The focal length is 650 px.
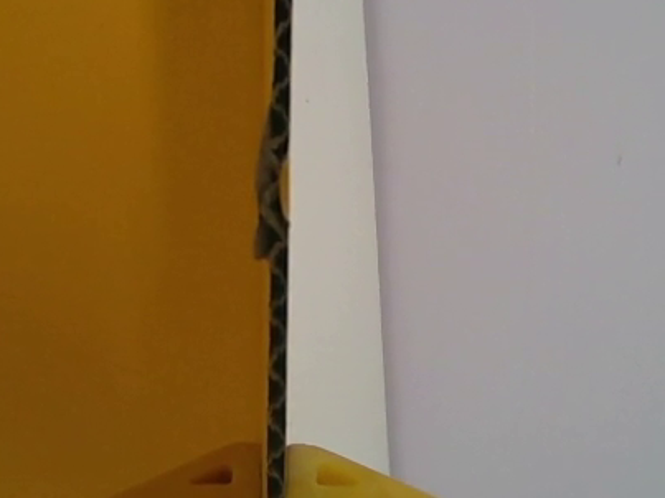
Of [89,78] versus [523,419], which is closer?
[89,78]

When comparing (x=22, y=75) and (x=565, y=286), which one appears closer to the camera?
(x=22, y=75)

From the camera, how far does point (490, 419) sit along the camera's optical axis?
0.529 m

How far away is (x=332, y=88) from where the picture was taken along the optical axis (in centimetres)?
43.8

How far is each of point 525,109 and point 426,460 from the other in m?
0.306

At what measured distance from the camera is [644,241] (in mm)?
442

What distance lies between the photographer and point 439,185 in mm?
500

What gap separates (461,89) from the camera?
47.5 centimetres

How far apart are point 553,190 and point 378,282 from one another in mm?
155

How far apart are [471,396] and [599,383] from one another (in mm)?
98

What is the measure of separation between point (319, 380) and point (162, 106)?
1.115 feet

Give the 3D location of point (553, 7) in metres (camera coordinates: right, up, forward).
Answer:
(0.145, 0.159, 0.433)

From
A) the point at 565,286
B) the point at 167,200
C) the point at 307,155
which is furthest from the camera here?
the point at 565,286

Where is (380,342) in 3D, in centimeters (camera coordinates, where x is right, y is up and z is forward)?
(3.9, -7.8, 55.0)

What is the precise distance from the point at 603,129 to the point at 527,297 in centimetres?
13.0

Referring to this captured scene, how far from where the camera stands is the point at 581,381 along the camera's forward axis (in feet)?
1.594

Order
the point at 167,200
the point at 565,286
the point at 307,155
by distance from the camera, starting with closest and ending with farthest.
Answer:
the point at 167,200 → the point at 307,155 → the point at 565,286

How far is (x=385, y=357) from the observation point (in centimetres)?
56.1

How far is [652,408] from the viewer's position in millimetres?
467

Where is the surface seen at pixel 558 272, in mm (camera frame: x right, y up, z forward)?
(160, -17, 473)

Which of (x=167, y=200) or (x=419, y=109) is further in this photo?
(x=419, y=109)

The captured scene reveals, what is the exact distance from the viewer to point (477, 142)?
1.570 feet

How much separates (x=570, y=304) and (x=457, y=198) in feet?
0.360
